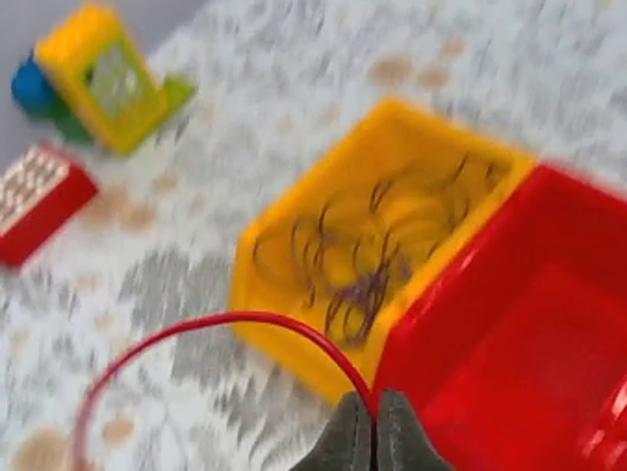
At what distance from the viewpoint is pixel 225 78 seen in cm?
69.1

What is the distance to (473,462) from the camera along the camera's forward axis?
0.392 meters

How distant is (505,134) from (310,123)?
0.533 ft

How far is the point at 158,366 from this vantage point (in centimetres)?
50.5

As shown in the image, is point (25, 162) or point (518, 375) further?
point (25, 162)

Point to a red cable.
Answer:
(229, 318)

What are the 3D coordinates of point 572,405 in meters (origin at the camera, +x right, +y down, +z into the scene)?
(0.148, 0.096, 0.397)

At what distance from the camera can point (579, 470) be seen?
307 millimetres

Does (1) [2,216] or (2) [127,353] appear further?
(1) [2,216]

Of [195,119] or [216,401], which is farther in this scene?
[195,119]

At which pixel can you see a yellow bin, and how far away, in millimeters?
[275, 262], 459 millimeters

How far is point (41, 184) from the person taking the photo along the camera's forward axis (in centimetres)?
61.4

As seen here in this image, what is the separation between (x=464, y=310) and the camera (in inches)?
16.02

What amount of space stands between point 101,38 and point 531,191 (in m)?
0.367

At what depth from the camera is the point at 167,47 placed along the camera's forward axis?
751 millimetres

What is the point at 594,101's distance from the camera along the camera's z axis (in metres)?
0.545

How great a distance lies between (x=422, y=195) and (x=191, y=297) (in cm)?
18.0

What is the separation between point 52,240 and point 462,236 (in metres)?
0.367

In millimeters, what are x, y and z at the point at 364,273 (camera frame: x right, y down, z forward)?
(35, 26, 485)
